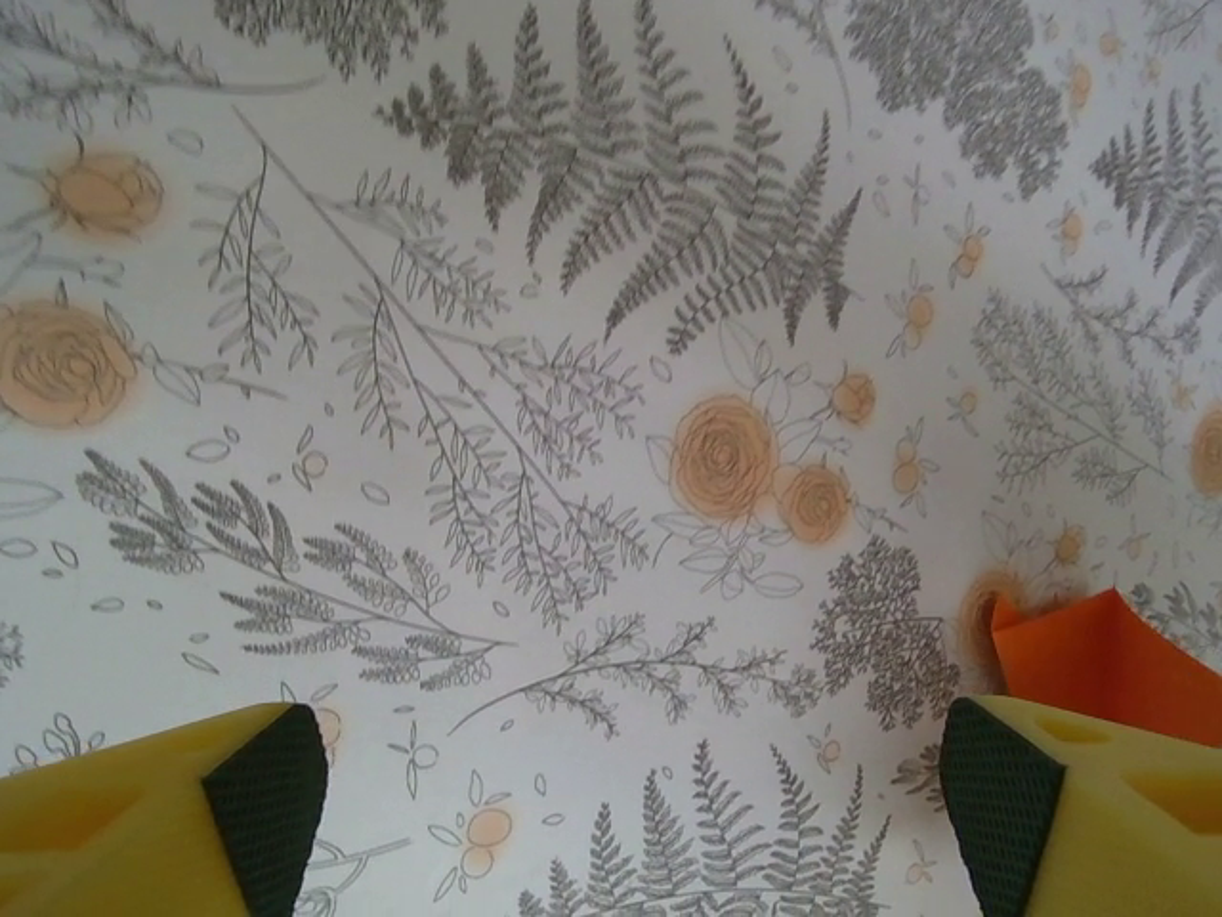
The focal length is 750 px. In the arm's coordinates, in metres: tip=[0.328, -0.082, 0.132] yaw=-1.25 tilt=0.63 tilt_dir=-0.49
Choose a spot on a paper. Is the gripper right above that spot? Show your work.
Paper: at (1108, 669)
Where the gripper would land: (424, 577)
Gap right in the picture ≈ 0.277 m
Gap up in the picture ≈ -0.064 m
Picture right, in the arm's axes = (cos(yaw), sin(yaw)) = (cos(-1.25), sin(-1.25)) = (0.315, -0.949)
Picture up, in the arm's axes = (-sin(yaw), cos(yaw)) = (0.949, 0.315)
Move = gap right * picture right + gap up * picture up = 0.277 * (0.315, -0.949) + (-0.064) * (0.949, 0.315) = (0.027, -0.283) m
New position = tip + move = (0.328, -0.082) + (0.027, -0.283) = (0.355, -0.365) m
Distance to move = sqrt(0.027^2 + (-0.283)^2) = 0.284 m
Lined up (within 0.02 m)? 0.284 >= 0.02, so no
